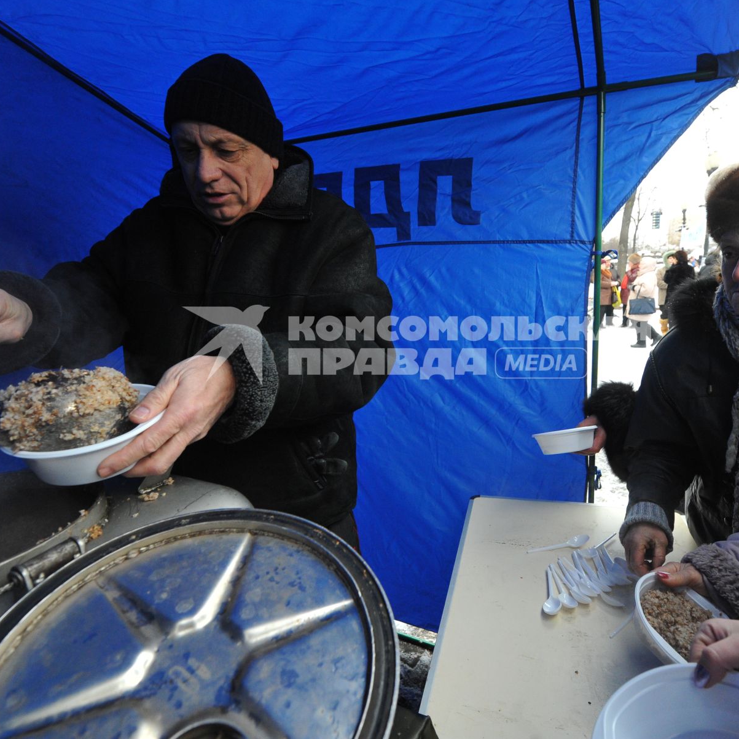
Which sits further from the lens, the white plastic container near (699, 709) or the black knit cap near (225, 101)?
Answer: the black knit cap
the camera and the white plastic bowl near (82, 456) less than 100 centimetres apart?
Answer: yes
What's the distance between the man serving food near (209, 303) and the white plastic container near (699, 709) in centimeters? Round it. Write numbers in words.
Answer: ninety-two centimetres
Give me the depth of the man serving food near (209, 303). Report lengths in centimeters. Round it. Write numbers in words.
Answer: one hundred three centimetres
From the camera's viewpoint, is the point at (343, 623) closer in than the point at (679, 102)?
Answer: yes
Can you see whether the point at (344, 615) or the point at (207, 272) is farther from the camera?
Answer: the point at (207, 272)
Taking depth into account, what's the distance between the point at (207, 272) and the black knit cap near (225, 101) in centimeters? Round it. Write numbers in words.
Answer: twenty-nine centimetres
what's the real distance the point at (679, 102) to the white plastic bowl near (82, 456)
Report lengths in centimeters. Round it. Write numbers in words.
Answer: one hundred forty-five centimetres
